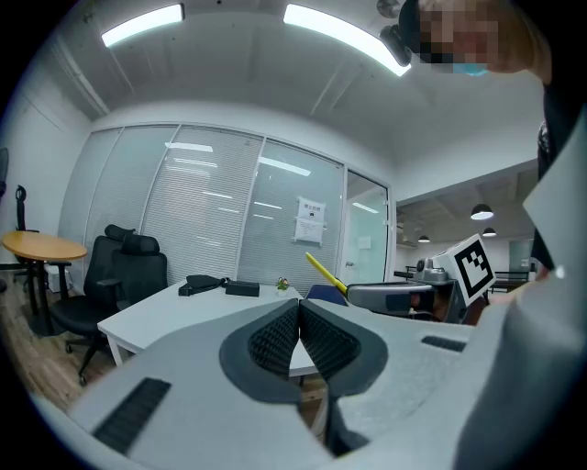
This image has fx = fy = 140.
Could you check if pixel (312, 117) is closer to the camera than 0.7 metres? Write 1 for yes and 0 for no. -> 0
Need the farther of pixel (283, 229) and pixel (366, 127) from the camera. -> Pixel (366, 127).
Give me the direct distance from pixel (280, 252) to pixel (385, 155). -> Approx. 2.35 metres.
What's the depth of pixel (347, 237) in this frame? -> Approx. 1.59 metres.
Work out how far pixel (280, 252) is from the camera's viewpoint. -> Approx. 1.33 metres.
